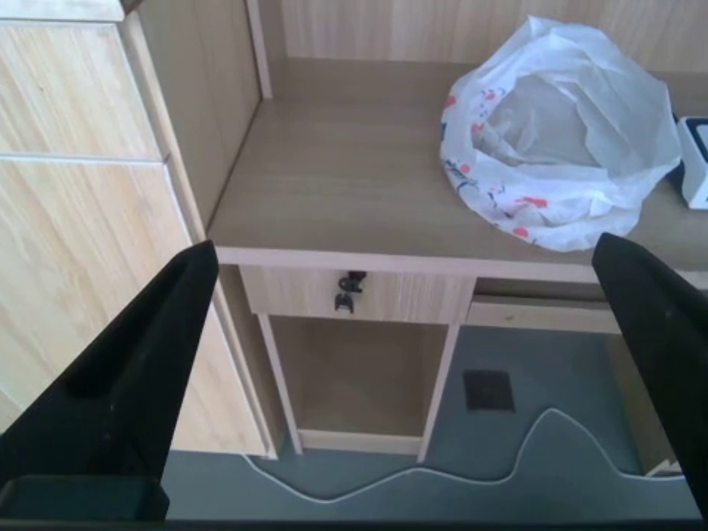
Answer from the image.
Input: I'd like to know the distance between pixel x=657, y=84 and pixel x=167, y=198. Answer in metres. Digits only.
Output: 0.595
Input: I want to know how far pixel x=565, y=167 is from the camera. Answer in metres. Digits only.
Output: 0.529
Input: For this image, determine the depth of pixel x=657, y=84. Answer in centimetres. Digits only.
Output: 59.4
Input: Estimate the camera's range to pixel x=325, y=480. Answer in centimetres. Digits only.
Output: 102.5
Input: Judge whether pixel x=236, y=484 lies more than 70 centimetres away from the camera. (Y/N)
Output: Y
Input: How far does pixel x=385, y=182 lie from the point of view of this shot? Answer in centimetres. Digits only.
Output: 62.6
